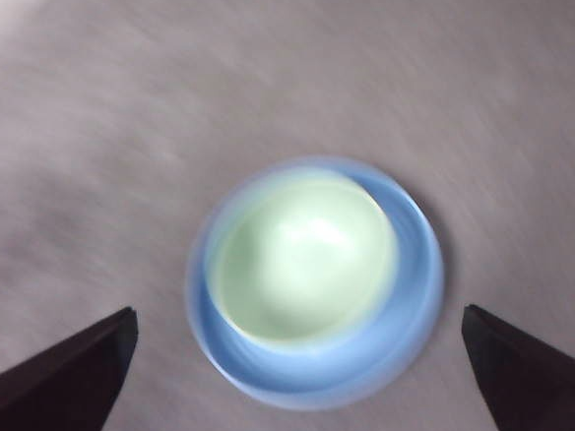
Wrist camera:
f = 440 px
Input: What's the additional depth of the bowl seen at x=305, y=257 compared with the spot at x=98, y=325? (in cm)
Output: 27.0
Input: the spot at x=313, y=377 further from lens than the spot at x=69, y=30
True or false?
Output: False.
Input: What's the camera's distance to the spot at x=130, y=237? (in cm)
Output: 45.3
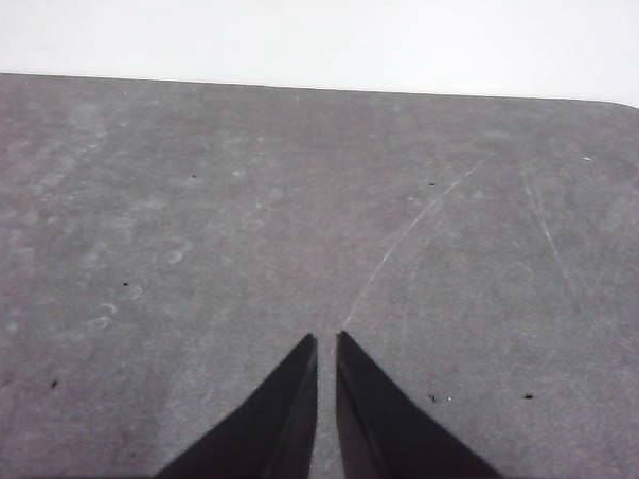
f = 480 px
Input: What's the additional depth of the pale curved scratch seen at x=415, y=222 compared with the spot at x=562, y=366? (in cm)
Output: 12.5
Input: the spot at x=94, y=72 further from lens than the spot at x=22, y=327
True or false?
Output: True.
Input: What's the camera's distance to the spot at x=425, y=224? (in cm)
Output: 40.8
